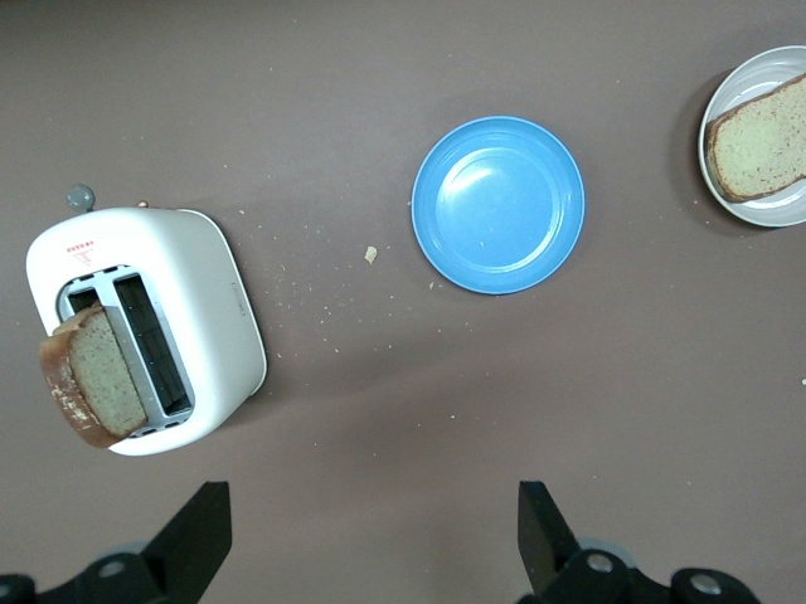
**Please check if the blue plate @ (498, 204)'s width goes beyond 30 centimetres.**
nope

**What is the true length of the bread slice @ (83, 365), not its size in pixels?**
roughly 10.2 centimetres

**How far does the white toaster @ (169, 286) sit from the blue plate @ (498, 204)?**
roughly 35.9 centimetres

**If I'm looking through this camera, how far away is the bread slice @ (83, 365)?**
roughly 37.2 centimetres

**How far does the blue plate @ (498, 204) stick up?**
roughly 1.8 centimetres

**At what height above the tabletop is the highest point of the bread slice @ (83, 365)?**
roughly 23.6 centimetres

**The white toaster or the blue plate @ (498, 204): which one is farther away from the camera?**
the blue plate

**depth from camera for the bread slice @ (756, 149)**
roughly 55.2 centimetres

